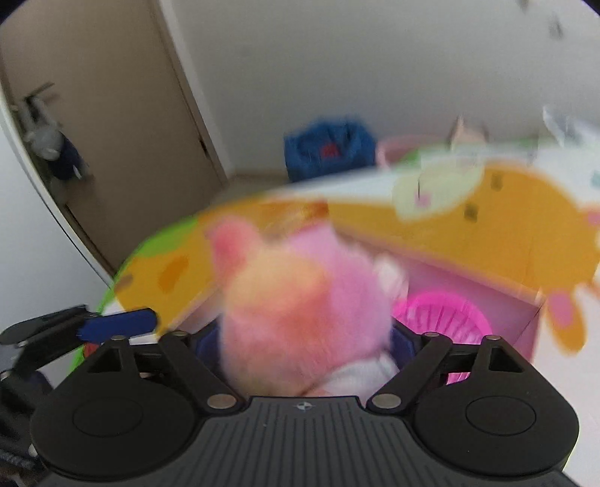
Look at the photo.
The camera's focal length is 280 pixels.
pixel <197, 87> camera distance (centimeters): 119.7
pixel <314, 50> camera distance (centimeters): 84.8
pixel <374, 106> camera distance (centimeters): 91.6
